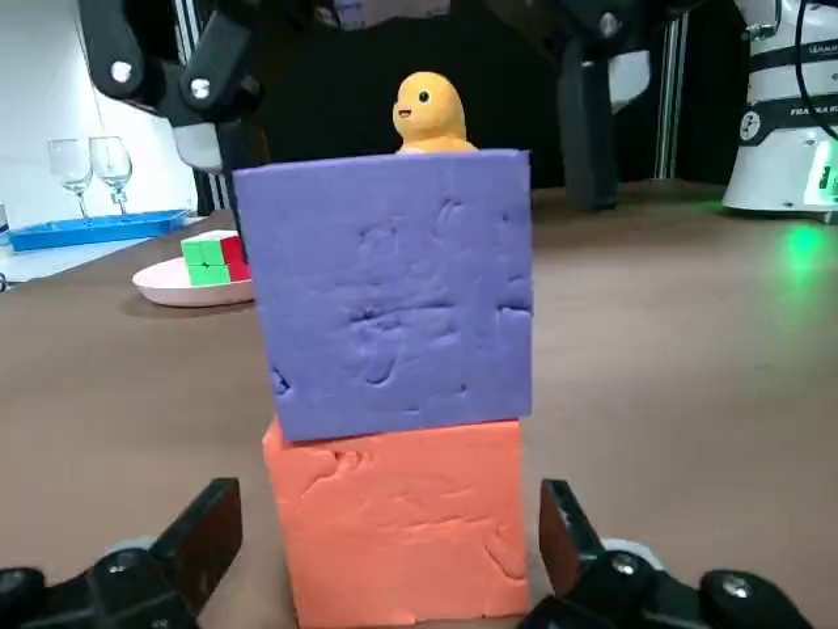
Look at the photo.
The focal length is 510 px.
the purple block at (390, 261) height off gripper centerline, wrist view - Up by 7cm
Euclidean distance to the orange foam block at (402, 530) from fingertips - 3cm
